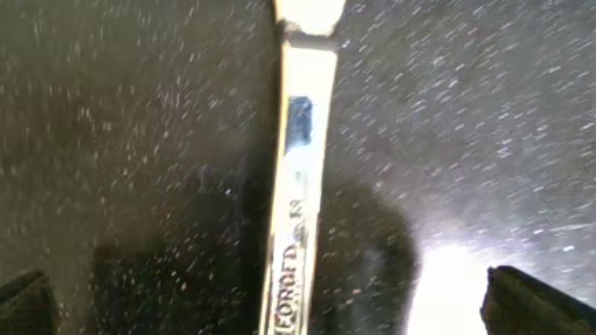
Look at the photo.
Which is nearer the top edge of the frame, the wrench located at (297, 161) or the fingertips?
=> the wrench located at (297, 161)
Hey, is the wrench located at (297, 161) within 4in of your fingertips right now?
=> yes
